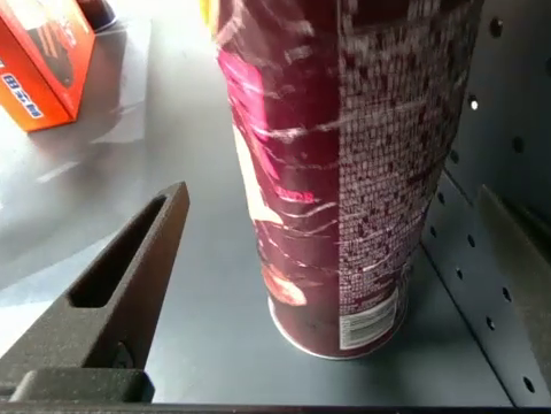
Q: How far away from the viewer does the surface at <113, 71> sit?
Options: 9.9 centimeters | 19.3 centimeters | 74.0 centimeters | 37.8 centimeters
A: 37.8 centimeters
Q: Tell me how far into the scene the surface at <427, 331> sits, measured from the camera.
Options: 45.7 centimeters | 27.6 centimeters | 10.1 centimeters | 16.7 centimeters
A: 16.7 centimeters
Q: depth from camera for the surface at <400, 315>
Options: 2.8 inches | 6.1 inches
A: 6.1 inches
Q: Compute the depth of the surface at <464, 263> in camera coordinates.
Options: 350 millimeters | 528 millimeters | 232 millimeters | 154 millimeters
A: 154 millimeters
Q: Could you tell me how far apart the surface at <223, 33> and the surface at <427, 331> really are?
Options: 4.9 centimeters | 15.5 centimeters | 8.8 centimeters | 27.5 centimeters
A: 15.5 centimeters
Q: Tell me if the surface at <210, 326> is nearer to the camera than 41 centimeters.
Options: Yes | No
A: Yes
